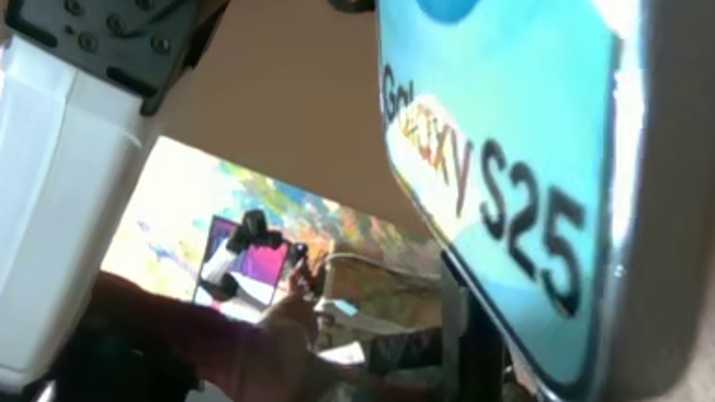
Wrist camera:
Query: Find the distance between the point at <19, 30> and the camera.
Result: About 8.6 in from the camera.
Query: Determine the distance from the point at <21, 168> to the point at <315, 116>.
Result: ~24.3 in
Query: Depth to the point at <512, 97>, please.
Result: Looks like 1.7 in.
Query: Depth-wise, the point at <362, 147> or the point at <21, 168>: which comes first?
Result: That's the point at <21, 168>.
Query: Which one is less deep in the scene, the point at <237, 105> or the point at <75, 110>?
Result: That's the point at <75, 110>.
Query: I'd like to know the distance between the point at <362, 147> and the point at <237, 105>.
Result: The distance is about 7.1 in.
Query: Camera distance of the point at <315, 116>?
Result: I'd say 33.6 in.
